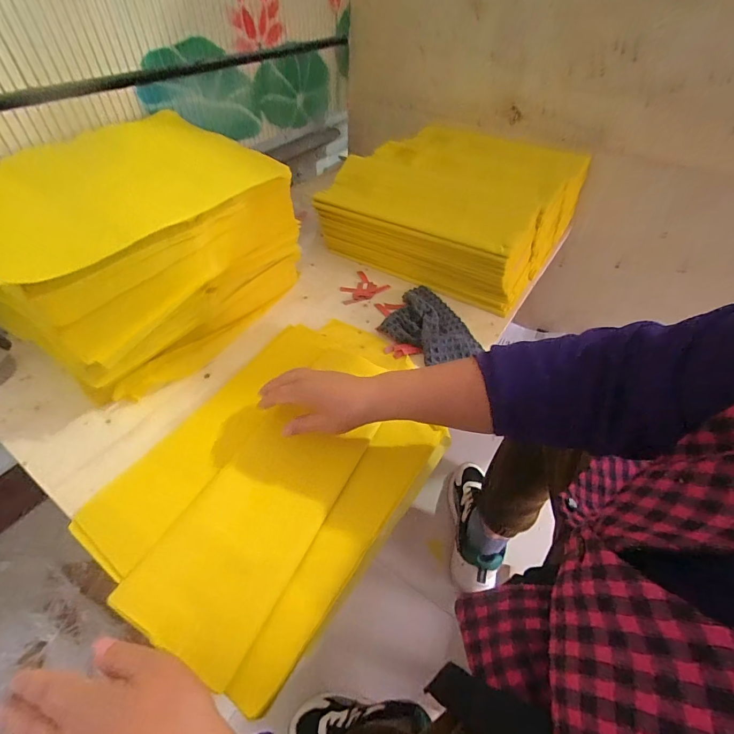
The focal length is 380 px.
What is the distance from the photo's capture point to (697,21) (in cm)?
67.0

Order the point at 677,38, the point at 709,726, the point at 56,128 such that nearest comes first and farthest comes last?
the point at 709,726, the point at 56,128, the point at 677,38

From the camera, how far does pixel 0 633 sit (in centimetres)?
65.0

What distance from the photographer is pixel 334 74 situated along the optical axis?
3.020ft

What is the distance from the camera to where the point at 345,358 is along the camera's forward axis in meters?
0.535

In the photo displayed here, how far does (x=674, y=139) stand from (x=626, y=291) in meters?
0.307

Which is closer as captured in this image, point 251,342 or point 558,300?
point 251,342

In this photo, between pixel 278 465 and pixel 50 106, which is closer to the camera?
pixel 278 465

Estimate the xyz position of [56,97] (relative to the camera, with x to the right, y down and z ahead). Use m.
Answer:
(-0.425, -0.370, 0.520)

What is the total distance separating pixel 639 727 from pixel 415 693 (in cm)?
59.6

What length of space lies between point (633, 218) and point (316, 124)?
2.585 feet

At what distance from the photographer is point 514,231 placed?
812 millimetres

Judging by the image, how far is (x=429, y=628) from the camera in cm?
68.9

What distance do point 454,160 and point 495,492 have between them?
25.13 inches

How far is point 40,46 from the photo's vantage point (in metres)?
0.487

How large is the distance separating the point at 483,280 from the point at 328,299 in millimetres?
260

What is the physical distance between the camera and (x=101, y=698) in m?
0.236

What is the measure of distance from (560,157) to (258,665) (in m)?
0.968

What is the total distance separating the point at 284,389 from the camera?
0.416m

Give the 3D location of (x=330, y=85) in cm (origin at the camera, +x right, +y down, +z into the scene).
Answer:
(-9.0, -69.0, 93.0)

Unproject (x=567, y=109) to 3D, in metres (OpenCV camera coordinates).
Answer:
(0.414, -0.532, 0.784)

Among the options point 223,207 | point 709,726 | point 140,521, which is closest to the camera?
point 709,726

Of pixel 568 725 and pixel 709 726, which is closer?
pixel 709 726
